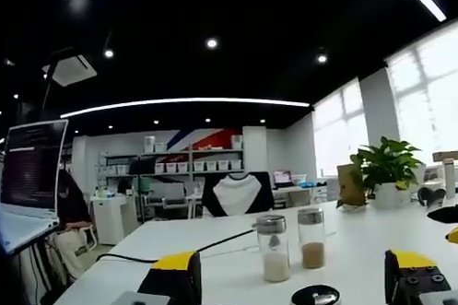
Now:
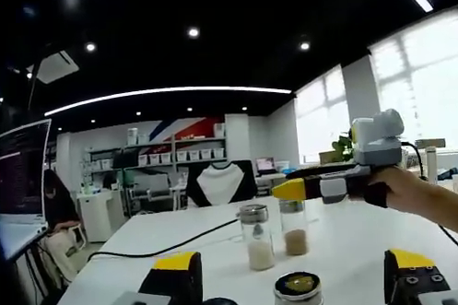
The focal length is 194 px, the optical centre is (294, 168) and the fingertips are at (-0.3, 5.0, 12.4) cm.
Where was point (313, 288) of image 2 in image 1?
[332, 303]
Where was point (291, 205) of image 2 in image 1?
[309, 216]
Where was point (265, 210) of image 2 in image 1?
[283, 221]
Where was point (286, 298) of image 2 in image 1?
out of view
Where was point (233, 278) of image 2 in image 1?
[246, 289]
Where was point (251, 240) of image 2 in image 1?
[267, 251]
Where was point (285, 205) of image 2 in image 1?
[303, 216]
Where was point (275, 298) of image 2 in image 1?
out of view
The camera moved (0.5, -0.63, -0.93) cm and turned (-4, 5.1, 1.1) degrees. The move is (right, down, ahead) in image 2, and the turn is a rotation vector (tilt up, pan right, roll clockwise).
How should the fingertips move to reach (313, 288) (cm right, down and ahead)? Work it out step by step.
Match in image 1: (332, 303)
Lens distortion: too large to triangulate
Depth ≈ 14.4 cm
Right of the camera ≈ 1.7 cm
Down from the camera ≈ 10.5 cm
From the fingertips = (right, down, depth) − fingertips = (1.7, 10.5, 14.4) − (-0.3, 5.0, 12.4) = (2.0, 5.5, 2.0) cm
Between the fingers? no
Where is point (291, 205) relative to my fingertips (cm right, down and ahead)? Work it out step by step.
Match in image 1: (309, 216)
Lens distortion: small
Without the rotation = (309, 216) rotated by (4, -5.1, -1.1) degrees = (292, 202)
Parallax in y = 202 − 205 = -3 px, too small to triangulate
Depth ≈ 39.0 cm
Right of the camera = (x − centre x) × depth / focal length = (291 − 294) × 39.0 / 194 = -0.6 cm
Down from the camera = (y − centre y) × depth / focal length = (205 − 168) × 39.0 / 194 = 7.4 cm
From the fingertips = (right, down, depth) − fingertips = (-0.6, 7.4, 39.0) − (-0.3, 5.0, 12.4) = (-0.3, 2.4, 26.6) cm
Between the fingers? no
